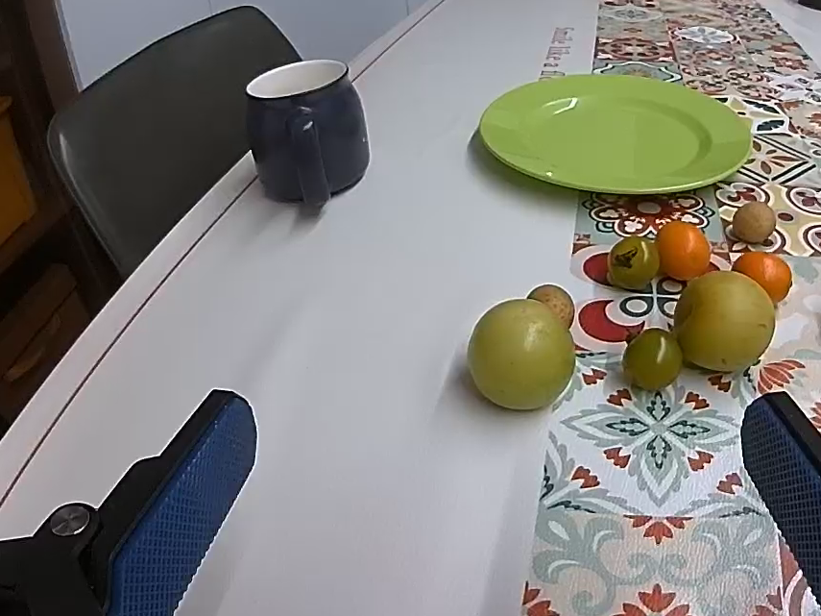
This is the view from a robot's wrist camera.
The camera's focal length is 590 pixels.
How wide is the dark blue mug located at (310, 150), for grasping purposes? No need to be exact. Answer in a sentence.
Measured across, the dark blue mug located at (310, 150) comes to 85 mm.
distance camera the dark blue mug located at (310, 150)
No need to be exact. Answer in a sentence.
The photo places the dark blue mug located at (310, 150) at a depth of 375 mm.
